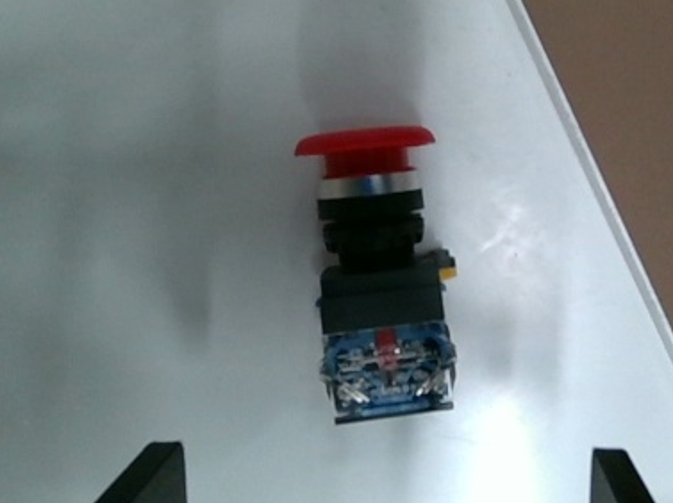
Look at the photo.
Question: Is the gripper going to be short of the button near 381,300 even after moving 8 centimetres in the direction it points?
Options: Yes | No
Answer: No

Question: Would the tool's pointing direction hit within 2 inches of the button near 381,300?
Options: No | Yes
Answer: Yes

